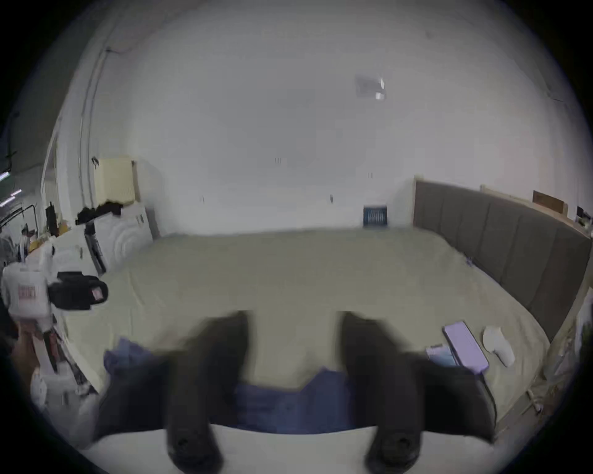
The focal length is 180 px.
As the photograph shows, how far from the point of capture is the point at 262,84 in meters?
0.901

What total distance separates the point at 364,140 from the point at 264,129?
671mm

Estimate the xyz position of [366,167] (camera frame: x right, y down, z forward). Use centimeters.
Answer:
(46.4, -46.5, 104.8)

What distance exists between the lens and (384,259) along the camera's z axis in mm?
687

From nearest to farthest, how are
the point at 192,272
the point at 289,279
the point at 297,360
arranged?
the point at 297,360
the point at 289,279
the point at 192,272

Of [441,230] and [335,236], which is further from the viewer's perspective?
[335,236]

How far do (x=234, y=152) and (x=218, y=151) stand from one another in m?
0.127

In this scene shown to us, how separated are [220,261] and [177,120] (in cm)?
125.0

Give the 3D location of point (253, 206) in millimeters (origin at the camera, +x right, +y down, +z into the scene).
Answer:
(-305, -218, 1205)

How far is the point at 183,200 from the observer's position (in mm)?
1234

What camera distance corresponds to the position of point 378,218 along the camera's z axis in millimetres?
1150

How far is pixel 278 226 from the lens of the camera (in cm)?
123.5

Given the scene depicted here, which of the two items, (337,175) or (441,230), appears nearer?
(441,230)

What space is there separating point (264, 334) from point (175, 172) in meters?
1.426

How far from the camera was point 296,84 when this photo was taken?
0.889 m

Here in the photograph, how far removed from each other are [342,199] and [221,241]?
844 millimetres

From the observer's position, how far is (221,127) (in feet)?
3.368

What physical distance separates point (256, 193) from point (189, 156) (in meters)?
0.647

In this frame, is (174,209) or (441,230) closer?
(441,230)

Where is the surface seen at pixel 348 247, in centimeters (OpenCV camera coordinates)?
(26.0, 5.1, 85.2)

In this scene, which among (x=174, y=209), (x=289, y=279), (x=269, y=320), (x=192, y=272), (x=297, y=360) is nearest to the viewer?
(x=297, y=360)

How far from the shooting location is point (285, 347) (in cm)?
35.7

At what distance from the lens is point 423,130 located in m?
0.895
